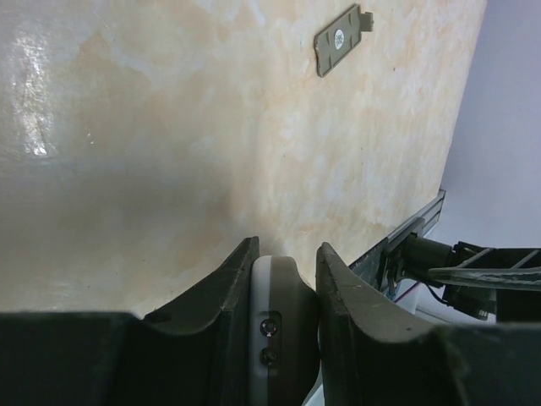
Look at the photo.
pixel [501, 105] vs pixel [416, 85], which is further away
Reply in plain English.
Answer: Probably pixel [501, 105].
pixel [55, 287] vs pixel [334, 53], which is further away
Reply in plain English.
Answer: Probably pixel [334, 53].
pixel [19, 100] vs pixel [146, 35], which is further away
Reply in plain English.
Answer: Probably pixel [146, 35].
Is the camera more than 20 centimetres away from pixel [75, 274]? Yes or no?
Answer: no
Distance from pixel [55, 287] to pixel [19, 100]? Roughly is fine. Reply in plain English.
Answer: approx 6 centimetres
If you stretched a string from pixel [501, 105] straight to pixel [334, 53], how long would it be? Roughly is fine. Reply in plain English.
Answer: Approximately 62 centimetres.
